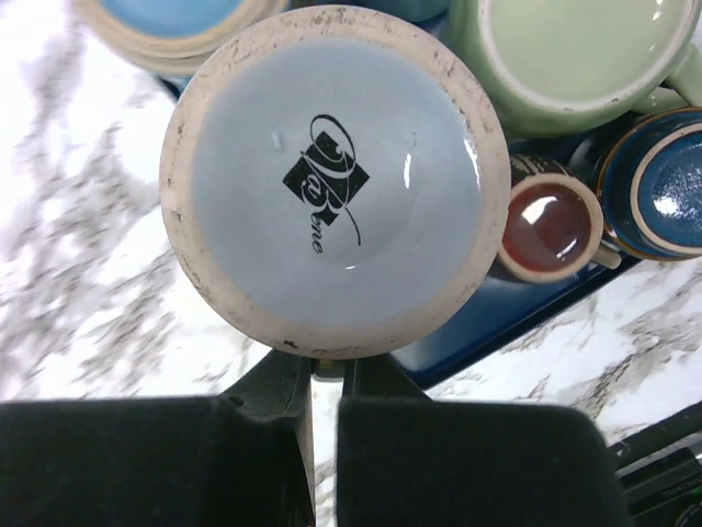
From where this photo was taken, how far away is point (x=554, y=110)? 15 centimeters
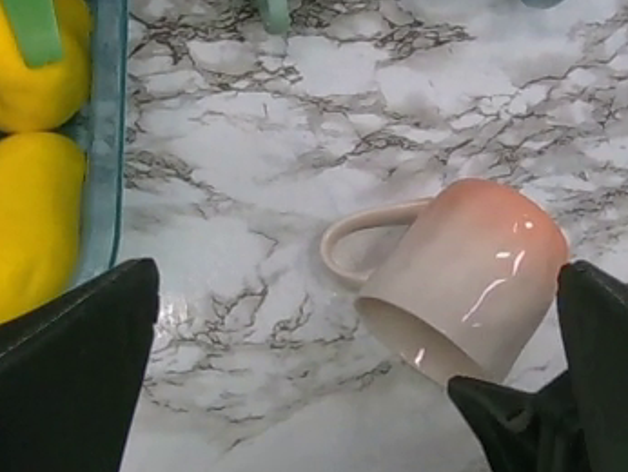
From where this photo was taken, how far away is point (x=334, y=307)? 41 centimeters
